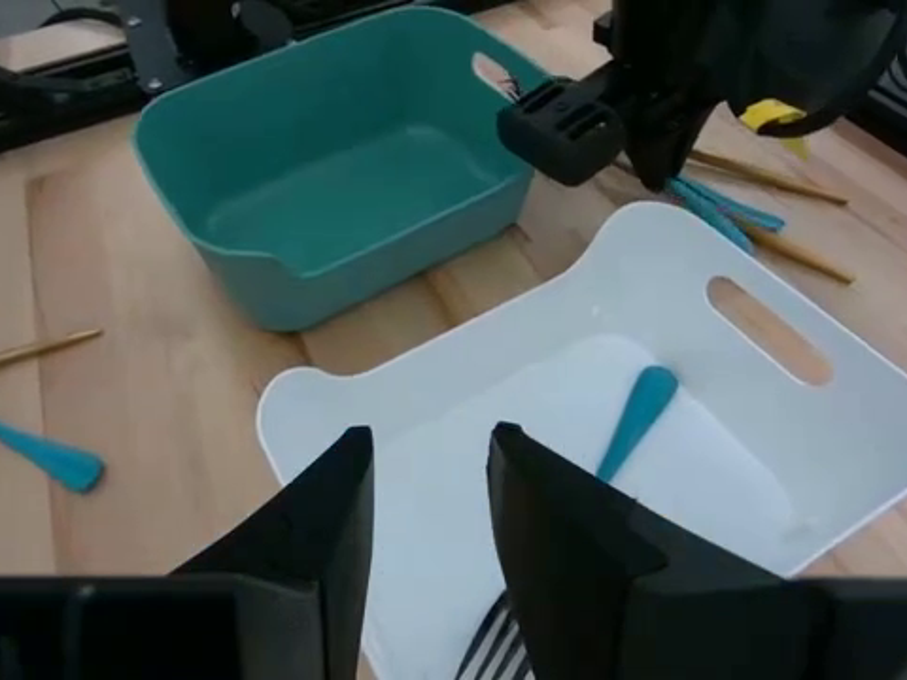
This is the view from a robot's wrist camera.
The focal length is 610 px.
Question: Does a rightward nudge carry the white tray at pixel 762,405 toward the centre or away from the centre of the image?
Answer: away from the centre

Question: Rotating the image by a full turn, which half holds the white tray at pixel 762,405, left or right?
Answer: right

